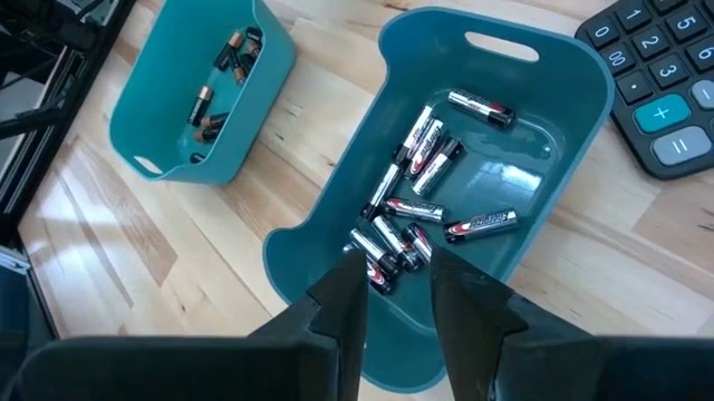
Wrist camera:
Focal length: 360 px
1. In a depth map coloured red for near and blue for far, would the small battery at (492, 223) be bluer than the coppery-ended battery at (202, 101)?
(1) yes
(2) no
(2) no
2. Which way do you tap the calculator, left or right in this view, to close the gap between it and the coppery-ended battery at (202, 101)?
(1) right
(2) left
(2) left
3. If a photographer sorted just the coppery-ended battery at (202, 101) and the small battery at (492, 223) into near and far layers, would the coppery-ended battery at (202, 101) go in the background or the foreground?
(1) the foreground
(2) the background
(2) the background
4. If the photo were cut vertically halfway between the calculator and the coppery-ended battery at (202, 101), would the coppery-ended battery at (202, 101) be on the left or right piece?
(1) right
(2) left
(2) left
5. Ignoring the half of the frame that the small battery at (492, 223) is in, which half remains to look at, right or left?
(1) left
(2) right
(1) left
